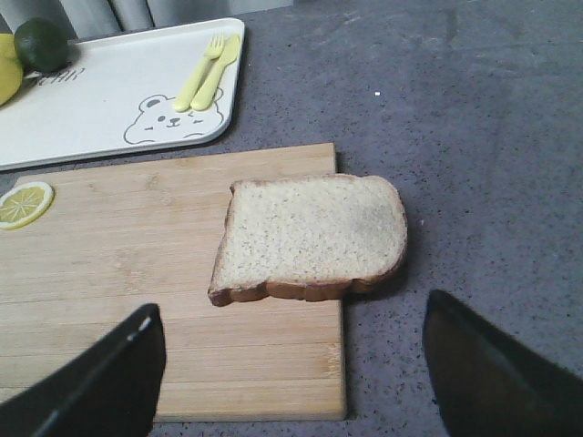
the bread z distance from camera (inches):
13
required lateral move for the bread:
right
